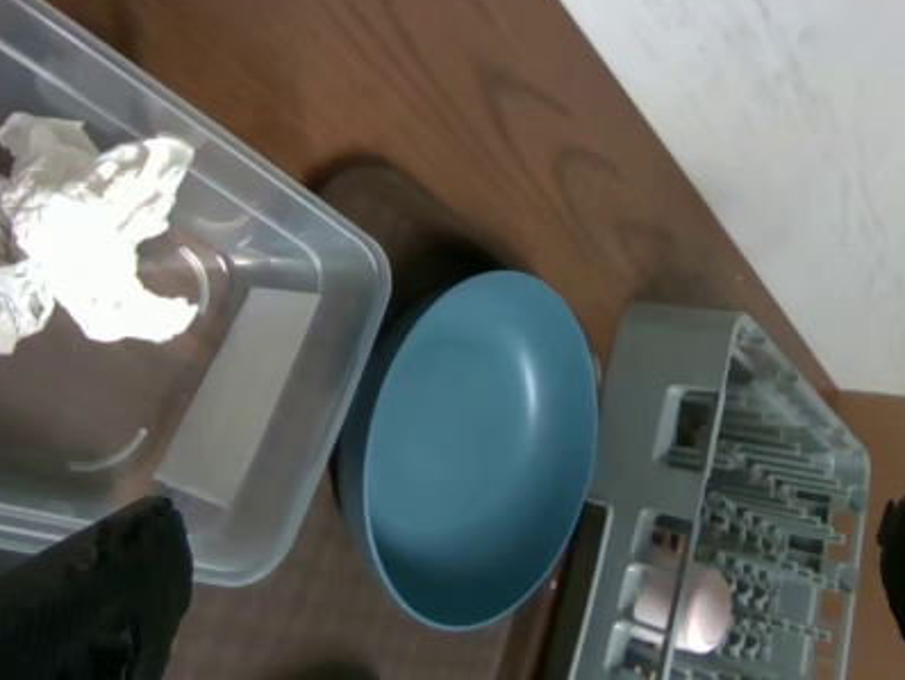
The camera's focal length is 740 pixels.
Q: Which direction, left or right, aligns the end effector with the light-blue bowl located at x=467, y=453? Format: JSON
A: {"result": "left"}
Q: Need depth of the light-blue bowl located at x=467, y=453 from the camera. Give it in cm. Round it. Format: JSON
A: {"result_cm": 47}
